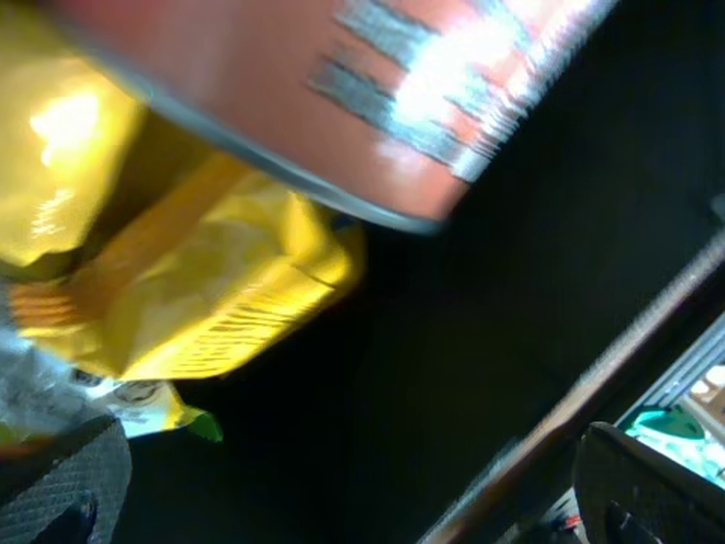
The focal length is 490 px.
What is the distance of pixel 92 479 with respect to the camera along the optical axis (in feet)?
0.270

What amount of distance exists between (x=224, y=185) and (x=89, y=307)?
0.150 feet

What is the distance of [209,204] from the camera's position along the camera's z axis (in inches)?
4.70

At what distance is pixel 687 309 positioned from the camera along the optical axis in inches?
11.23

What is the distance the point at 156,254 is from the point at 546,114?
0.125 meters

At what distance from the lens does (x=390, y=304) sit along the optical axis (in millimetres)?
178

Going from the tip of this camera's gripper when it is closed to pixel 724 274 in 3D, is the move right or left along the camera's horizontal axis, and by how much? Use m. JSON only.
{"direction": "right", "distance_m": 0.203}

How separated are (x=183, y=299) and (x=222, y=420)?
76mm

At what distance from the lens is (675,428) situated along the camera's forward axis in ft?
1.054

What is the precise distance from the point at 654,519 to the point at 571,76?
0.418 feet

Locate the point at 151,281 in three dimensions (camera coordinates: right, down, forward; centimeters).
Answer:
(-5.3, 0.2, 12.2)

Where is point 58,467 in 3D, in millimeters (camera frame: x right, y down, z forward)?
(-46, 30, 73)

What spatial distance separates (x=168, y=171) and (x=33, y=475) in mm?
70

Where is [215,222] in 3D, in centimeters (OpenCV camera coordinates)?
(-3.7, -1.2, 12.1)

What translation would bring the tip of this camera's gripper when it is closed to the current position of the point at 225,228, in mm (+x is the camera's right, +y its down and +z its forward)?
(-30, -45, 26)

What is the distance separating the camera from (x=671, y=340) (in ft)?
0.962

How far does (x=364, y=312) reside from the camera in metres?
0.175

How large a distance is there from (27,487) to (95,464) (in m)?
0.017

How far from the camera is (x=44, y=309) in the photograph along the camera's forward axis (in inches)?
4.53

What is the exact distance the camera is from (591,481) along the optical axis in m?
0.090

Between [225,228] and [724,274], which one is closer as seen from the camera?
[225,228]
